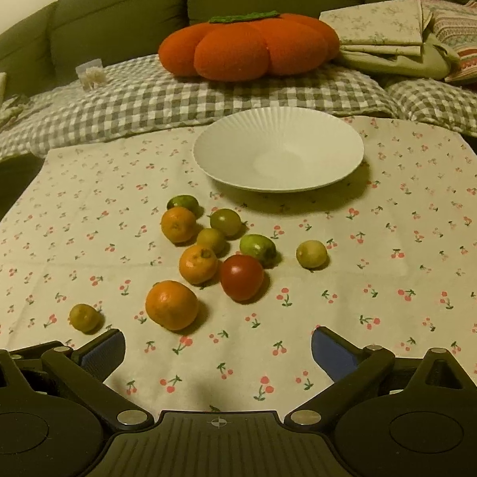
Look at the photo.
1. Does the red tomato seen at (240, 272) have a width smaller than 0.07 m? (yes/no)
Yes
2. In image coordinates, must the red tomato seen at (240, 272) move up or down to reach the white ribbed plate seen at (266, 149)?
Up
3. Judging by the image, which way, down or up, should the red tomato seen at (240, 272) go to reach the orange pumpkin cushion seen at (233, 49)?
Up
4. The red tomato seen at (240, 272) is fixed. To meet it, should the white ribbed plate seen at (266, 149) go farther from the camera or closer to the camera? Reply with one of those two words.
Closer
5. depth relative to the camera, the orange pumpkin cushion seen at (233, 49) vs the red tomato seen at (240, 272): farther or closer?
Farther
